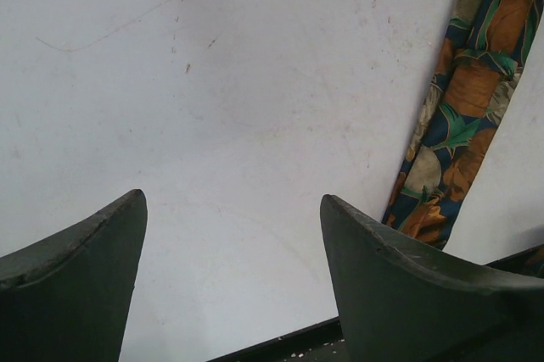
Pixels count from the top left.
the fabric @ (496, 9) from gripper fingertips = 28 cm
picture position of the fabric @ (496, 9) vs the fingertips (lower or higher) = higher
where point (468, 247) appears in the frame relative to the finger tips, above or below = below
